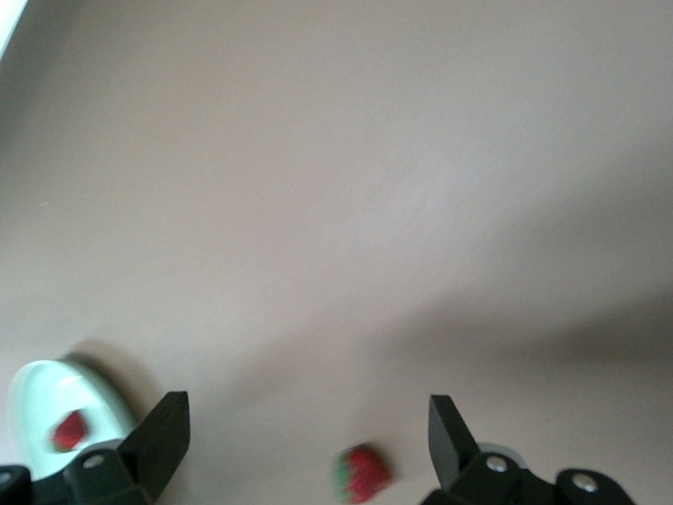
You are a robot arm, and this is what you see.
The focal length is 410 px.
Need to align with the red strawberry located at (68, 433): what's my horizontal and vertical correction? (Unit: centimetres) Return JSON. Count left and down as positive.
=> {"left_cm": 24.3, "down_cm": 13.5}
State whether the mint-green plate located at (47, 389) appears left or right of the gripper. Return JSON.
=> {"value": "left"}
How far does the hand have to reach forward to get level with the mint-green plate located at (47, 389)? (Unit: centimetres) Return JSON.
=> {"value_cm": 24.7}
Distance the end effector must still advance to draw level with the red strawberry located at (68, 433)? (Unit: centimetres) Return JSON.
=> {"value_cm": 20.6}
